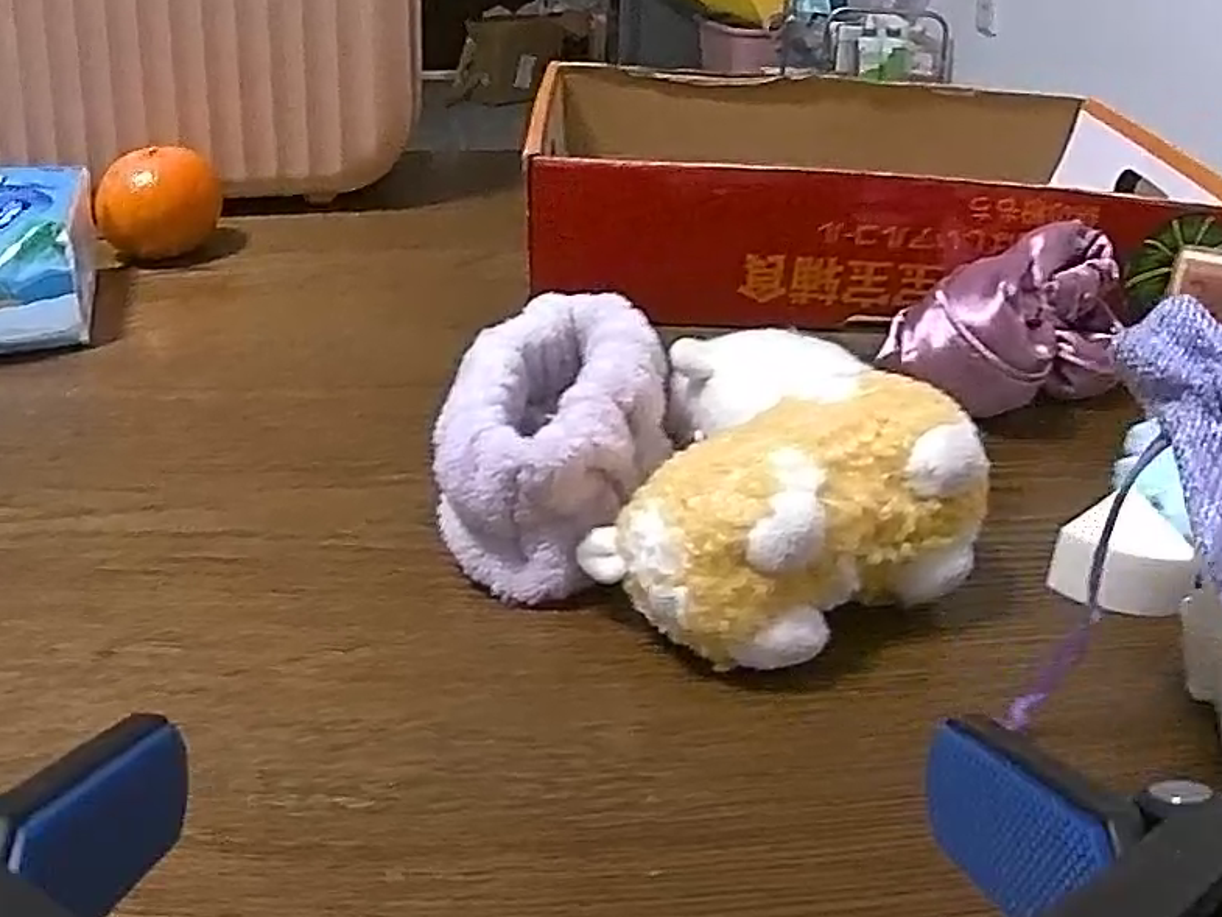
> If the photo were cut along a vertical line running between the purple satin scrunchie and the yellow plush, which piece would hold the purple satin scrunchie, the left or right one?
Right
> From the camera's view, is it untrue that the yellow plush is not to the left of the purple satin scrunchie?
Yes
